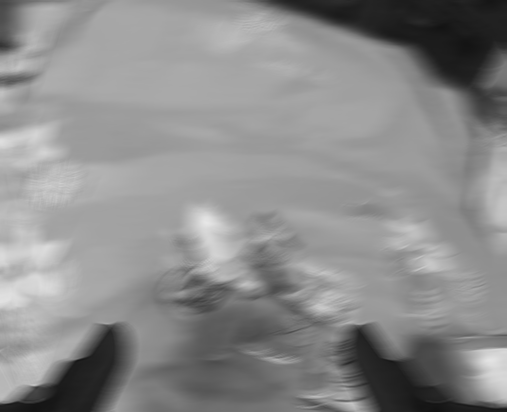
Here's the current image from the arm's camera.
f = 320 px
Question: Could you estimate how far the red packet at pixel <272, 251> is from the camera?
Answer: 32.8 centimetres

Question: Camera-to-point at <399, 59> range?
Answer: 55.1 centimetres

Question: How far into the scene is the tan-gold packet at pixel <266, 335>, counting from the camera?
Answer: 25.3 centimetres

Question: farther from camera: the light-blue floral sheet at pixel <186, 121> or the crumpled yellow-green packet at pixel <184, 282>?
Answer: the light-blue floral sheet

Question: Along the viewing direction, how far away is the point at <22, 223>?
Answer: 28.0 centimetres

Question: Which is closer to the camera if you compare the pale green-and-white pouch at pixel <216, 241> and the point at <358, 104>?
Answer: the pale green-and-white pouch at pixel <216, 241>

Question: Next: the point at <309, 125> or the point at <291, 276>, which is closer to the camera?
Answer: the point at <291, 276>

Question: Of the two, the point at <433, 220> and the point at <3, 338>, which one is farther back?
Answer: the point at <433, 220>

